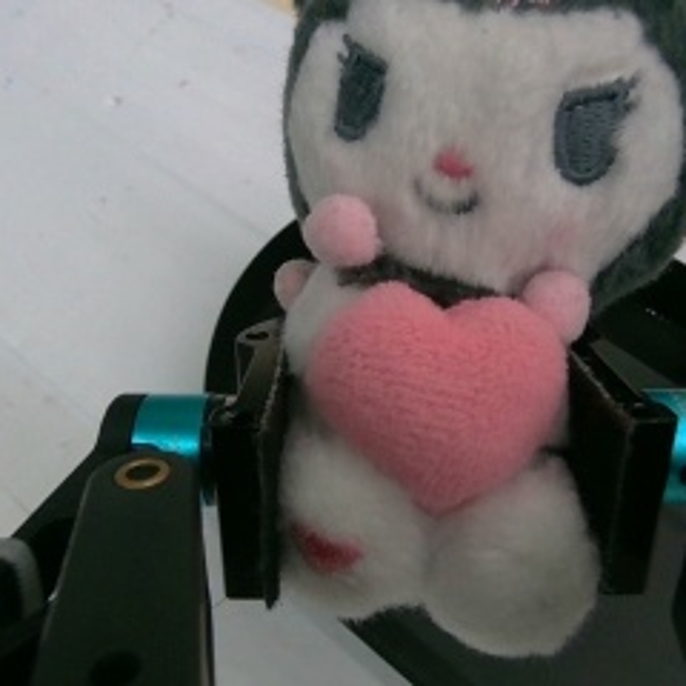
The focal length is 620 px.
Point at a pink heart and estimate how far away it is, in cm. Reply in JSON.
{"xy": [438, 390], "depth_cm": 7.4}
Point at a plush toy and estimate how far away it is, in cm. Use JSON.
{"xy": [467, 307], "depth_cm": 8.0}
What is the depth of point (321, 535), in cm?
7.9
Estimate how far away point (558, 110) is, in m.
0.07
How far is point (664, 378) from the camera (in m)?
0.22
